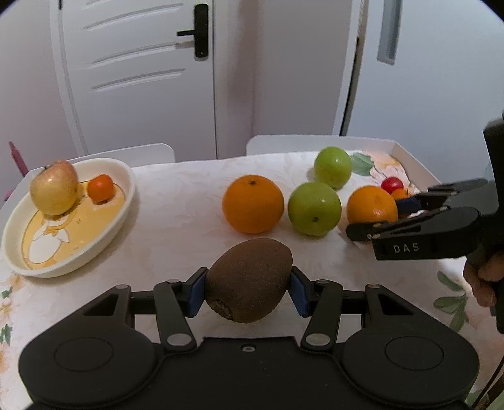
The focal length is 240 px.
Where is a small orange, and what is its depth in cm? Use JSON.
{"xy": [252, 201], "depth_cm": 21.1}
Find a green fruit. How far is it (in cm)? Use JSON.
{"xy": [314, 208], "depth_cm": 20.9}
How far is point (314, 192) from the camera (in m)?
0.214
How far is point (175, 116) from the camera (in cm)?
106.4
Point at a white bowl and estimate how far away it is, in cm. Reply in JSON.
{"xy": [121, 174], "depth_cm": 26.7}
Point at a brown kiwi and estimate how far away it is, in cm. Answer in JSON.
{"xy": [247, 281], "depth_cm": 12.4}
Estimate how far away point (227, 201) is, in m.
0.219
